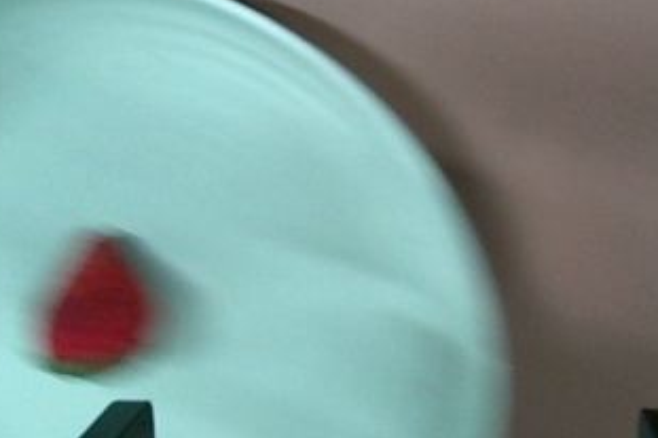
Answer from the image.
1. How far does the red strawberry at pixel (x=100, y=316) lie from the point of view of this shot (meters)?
0.220 m
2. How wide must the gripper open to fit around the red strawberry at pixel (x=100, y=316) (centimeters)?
2.6 cm
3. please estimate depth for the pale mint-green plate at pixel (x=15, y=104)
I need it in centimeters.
21.1 cm
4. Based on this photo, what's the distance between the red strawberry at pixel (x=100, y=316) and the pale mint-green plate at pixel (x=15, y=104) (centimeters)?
6.0 cm
